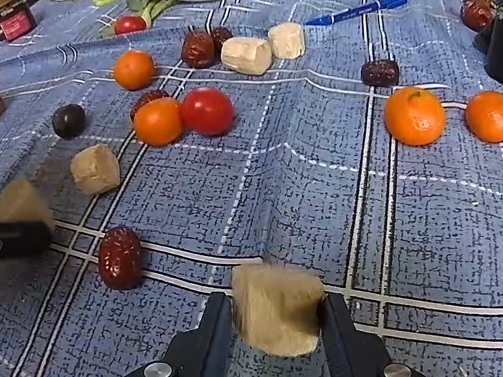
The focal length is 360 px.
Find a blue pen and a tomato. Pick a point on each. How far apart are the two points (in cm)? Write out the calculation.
Blue pen: pixel (388, 2), depth ≈ 32.0 cm
Tomato: pixel (207, 114), depth ≈ 20.1 cm
Offset in the image plane ≈ 22.5 cm
Depth offset = 32.0 − 20.1 = 11.9 cm
Straight-line distance = √(offset in the image plane² + depth offset²) = √(22.5² + 11.9²) = 25.5 cm
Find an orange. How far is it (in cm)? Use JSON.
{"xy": [414, 114], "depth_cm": 18.3}
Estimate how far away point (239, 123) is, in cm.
22.3
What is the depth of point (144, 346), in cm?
14.1
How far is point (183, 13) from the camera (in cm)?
35.2
